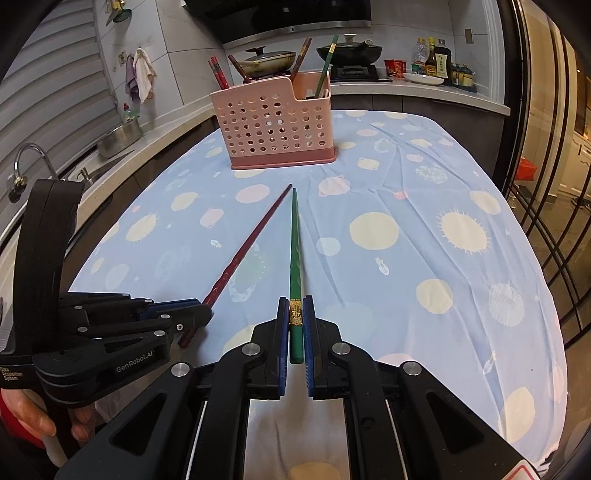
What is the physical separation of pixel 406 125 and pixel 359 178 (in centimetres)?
30.6

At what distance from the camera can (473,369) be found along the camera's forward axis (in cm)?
11.2

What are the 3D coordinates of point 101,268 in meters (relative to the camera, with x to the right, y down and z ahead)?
(-0.309, 0.033, 0.262)

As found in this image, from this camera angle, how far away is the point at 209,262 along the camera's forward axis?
23.2 centimetres

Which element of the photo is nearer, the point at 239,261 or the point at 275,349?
the point at 275,349

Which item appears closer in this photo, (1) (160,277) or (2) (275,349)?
(2) (275,349)

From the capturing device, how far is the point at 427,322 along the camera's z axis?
0.489 ft

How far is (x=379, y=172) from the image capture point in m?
0.30

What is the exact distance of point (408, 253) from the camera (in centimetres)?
19.8

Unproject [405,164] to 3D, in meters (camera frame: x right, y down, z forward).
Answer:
(0.170, -0.131, 0.313)

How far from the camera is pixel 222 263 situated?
22.7cm

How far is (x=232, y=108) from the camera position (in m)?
0.30

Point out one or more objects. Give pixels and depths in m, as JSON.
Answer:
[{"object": "pink perforated plastic utensil holder", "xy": [275, 126], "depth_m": 0.313}]

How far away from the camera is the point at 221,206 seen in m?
0.30

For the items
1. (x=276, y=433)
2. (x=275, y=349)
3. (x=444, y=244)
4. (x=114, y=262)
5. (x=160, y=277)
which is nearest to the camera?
(x=275, y=349)

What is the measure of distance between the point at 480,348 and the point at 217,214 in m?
0.33

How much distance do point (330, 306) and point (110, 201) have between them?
0.61m

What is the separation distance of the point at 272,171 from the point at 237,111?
0.12 metres
